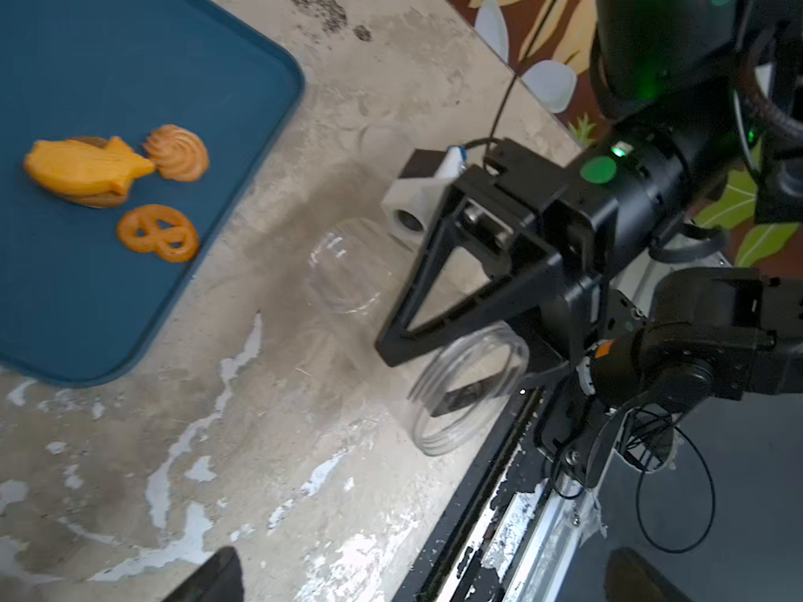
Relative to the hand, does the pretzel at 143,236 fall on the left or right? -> left
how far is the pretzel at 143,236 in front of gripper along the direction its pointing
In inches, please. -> 8.4 in
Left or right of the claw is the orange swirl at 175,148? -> left
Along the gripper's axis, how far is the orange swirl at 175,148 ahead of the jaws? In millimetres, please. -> 255 mm
